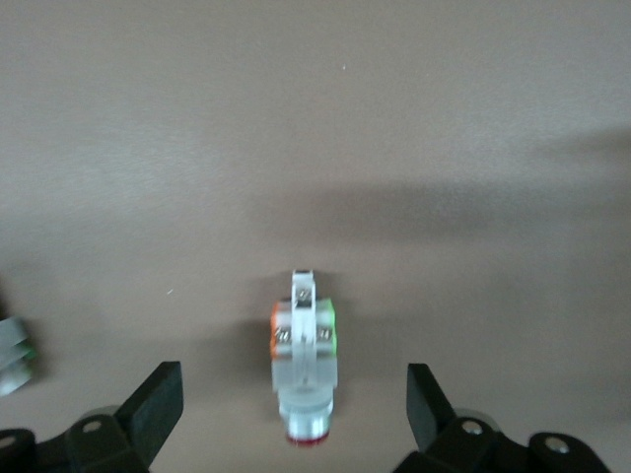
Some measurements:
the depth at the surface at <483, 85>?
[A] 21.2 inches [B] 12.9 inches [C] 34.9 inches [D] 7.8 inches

[D] 7.8 inches

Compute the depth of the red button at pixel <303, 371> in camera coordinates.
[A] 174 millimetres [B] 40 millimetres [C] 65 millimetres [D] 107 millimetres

[A] 174 millimetres

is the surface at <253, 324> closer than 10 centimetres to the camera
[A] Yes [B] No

[B] No

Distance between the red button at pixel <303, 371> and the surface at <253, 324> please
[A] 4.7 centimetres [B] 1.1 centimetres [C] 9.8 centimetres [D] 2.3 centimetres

[A] 4.7 centimetres

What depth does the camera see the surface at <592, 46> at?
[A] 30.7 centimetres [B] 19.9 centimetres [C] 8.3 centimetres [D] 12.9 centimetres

[B] 19.9 centimetres

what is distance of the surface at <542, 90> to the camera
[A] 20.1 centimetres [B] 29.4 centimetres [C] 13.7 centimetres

[A] 20.1 centimetres

